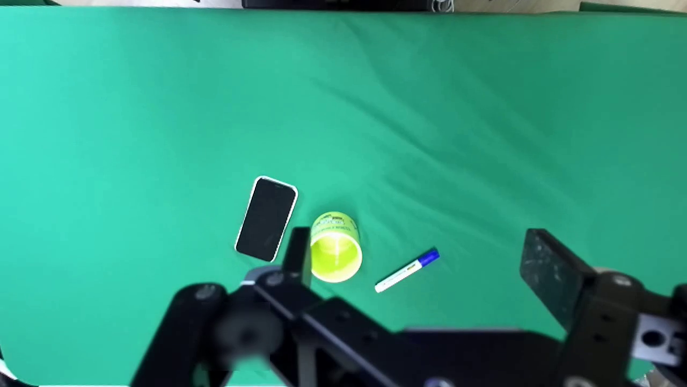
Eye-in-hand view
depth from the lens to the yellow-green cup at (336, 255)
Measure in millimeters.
Estimated at 657mm.
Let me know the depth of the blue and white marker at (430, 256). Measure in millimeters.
710mm from the camera.
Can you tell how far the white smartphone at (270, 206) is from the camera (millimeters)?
It's roughly 681mm from the lens.
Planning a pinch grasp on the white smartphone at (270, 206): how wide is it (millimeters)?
74mm, roughly.
